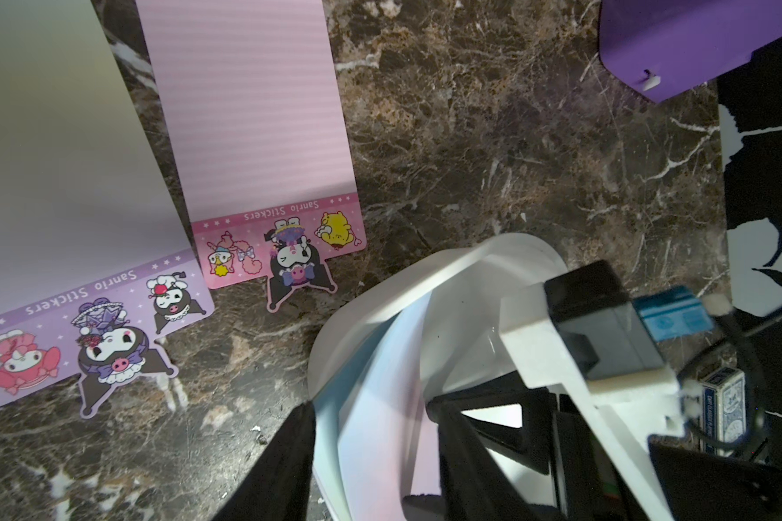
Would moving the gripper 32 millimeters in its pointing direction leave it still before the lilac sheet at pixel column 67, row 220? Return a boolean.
true
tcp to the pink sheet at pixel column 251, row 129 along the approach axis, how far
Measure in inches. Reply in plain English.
Looking down the gripper's axis, the fingertips are behind the pink sheet at pixel column 251, row 129 by 4.4 inches.
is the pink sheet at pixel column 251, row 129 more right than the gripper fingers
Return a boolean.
false
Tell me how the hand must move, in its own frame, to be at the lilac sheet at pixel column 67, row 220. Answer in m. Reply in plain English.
In the end effector's own frame, reaching the lilac sheet at pixel column 67, row 220 takes a move of 0.138 meters to the left, 0.038 meters up and 0.064 meters forward.
